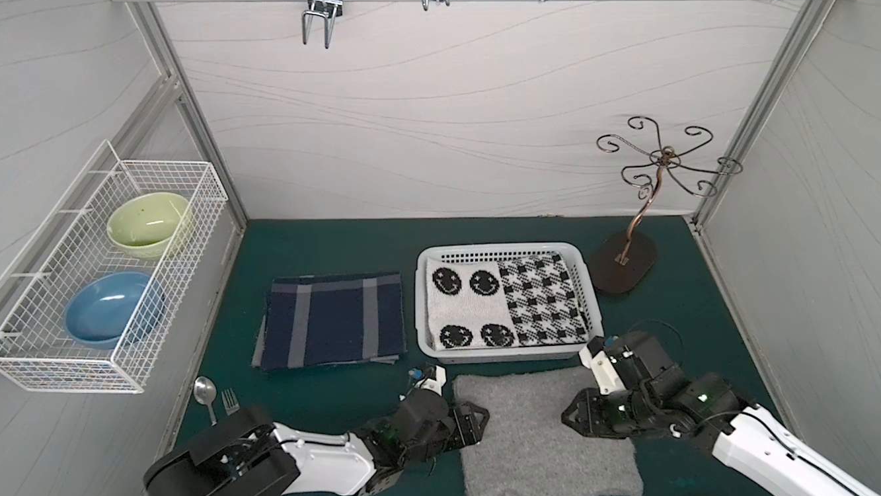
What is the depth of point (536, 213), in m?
1.261
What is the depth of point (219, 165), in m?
1.097
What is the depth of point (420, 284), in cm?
97.3
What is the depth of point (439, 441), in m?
0.761
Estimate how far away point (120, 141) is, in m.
0.798
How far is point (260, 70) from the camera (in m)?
0.950
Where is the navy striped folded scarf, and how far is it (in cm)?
(307, 320), 101.3 cm
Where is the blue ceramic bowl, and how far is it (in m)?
(108, 310), 0.669 m
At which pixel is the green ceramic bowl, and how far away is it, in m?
(144, 225), 0.746 m
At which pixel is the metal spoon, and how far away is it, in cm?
(205, 389), 91.9 cm
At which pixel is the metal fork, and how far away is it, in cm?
(230, 402), 91.9 cm
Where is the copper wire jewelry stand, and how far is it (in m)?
(622, 262), 1.124 m
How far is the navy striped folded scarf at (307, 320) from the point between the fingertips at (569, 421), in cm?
56.2
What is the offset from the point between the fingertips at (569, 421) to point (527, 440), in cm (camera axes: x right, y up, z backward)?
-5.9, -5.2, -6.0
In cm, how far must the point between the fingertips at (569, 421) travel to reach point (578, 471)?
10.0
